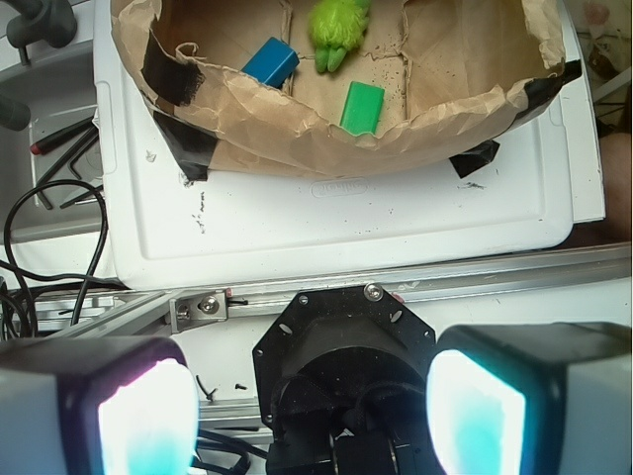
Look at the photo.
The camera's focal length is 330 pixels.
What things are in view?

A brown paper container, a blue block, a green block, a fuzzy green toy, a white lid-like surface, metal rails, black cables, some tools and gripper parts.

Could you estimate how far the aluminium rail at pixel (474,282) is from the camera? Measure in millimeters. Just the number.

271

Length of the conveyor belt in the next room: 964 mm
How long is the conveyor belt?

The conveyor belt is 964 mm long.

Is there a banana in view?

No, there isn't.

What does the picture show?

A robot gripper's view of a white surface with a brown paper container holding two blocks and a fuzzy green toy, next to metal rails, cables and tools.

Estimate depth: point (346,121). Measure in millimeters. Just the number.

257

